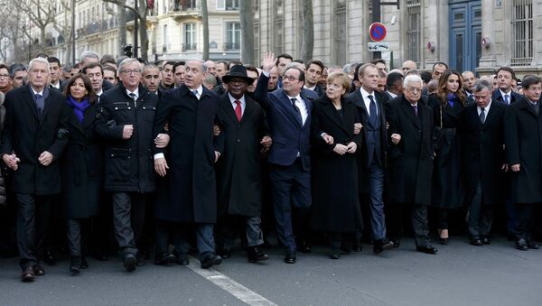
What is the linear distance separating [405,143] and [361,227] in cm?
126

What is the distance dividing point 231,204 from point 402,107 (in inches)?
99.3

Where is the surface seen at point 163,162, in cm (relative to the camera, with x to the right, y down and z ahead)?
(-117, 11, 1102)

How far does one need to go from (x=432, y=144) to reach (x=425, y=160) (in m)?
0.29

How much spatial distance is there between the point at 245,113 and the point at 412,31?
21455mm

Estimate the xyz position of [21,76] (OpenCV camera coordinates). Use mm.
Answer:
(-3365, -1034, 13688)

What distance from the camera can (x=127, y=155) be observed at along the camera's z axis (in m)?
10.9

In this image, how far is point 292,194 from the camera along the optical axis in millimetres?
11828

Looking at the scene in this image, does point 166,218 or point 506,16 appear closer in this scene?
point 166,218

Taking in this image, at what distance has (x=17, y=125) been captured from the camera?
34.8 feet

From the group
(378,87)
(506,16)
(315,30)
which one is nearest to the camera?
(378,87)

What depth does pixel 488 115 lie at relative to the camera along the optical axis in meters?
13.1

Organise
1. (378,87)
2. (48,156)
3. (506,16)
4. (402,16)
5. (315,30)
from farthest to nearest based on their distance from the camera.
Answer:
(315,30)
(402,16)
(506,16)
(378,87)
(48,156)

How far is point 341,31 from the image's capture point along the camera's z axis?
123ft

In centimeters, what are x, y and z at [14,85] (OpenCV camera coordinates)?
(-342, -90, 1353)

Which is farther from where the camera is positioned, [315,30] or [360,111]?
[315,30]

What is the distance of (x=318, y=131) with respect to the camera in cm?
1170

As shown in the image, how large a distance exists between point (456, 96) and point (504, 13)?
1492cm

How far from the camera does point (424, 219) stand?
12.3 m

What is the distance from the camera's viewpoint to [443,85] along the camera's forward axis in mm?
13102

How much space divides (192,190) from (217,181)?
19.2 inches

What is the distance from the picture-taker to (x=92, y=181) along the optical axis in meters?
11.1

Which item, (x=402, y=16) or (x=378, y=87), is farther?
(x=402, y=16)
